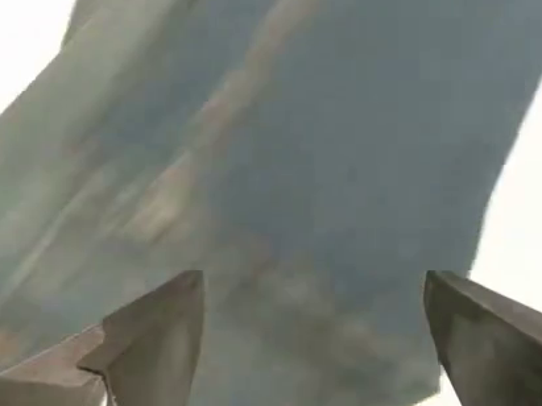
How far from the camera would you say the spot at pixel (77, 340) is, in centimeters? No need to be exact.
around 7 cm
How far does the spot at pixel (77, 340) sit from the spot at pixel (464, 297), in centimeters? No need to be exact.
around 7 cm
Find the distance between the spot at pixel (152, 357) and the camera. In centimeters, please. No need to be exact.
around 7 cm
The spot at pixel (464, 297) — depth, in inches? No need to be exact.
around 3 in
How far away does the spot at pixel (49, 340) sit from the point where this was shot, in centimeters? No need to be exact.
around 19 cm
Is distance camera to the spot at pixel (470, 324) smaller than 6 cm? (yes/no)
no
